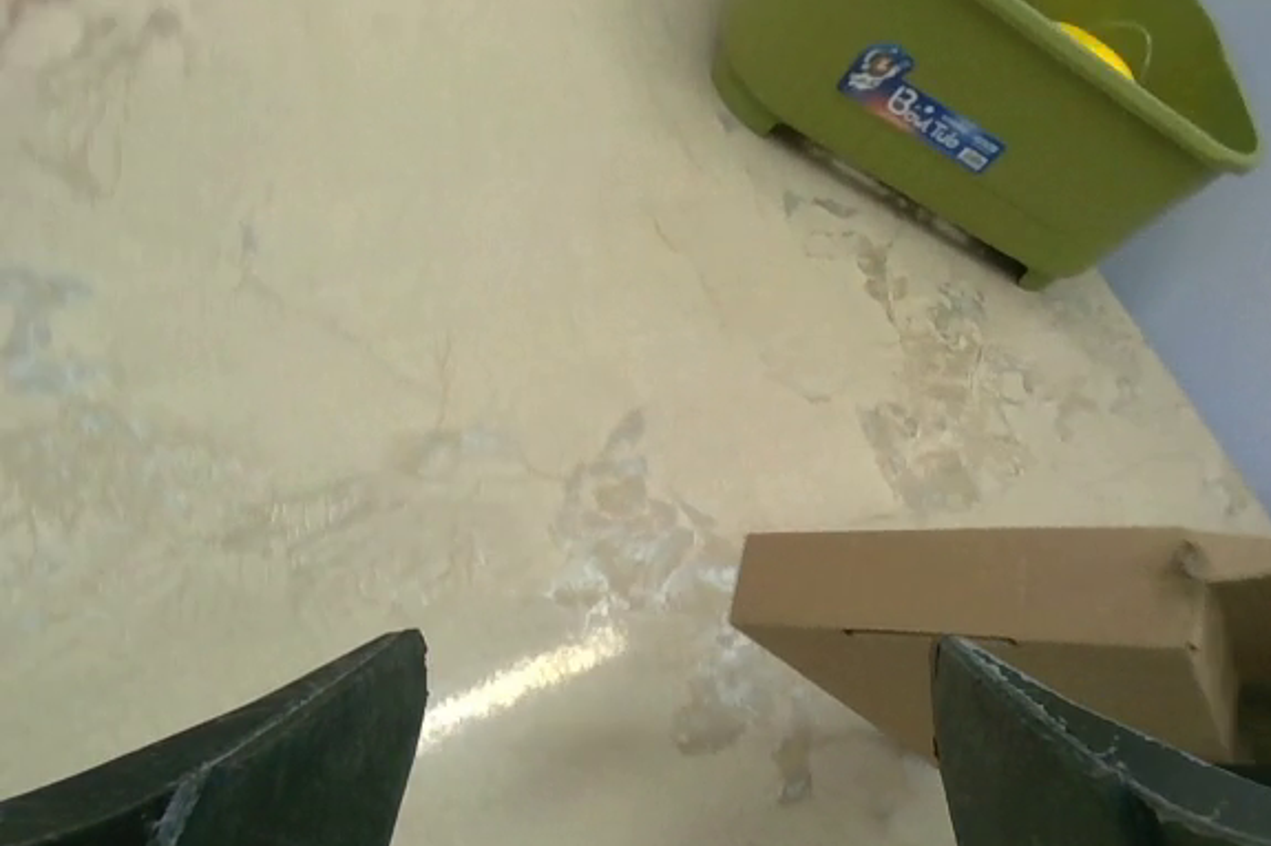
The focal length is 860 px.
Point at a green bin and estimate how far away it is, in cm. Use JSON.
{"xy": [944, 85], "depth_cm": 53.6}
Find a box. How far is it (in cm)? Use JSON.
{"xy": [1196, 637], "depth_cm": 19.5}
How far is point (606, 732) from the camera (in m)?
0.358
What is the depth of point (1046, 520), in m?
0.569
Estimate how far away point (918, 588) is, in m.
0.237
